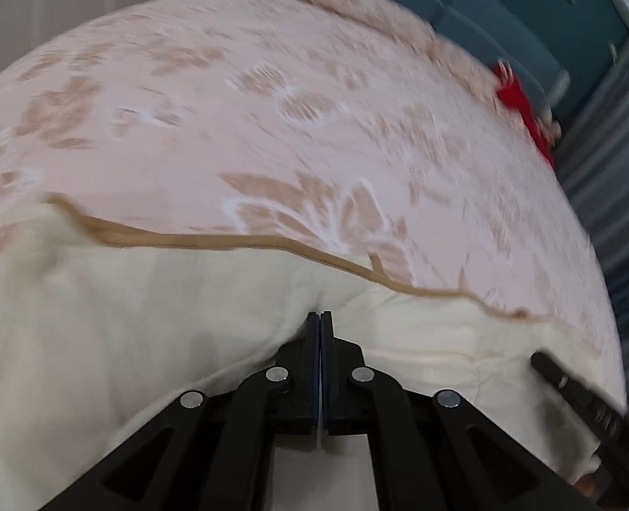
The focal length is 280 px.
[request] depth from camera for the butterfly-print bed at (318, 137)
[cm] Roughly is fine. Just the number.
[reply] 24
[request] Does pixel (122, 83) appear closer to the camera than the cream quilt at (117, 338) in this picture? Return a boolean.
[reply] false
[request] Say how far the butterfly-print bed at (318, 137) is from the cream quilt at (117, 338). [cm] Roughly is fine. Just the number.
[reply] 22
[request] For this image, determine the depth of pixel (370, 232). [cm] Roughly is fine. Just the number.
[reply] 20
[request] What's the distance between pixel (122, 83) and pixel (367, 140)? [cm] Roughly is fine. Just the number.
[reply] 26
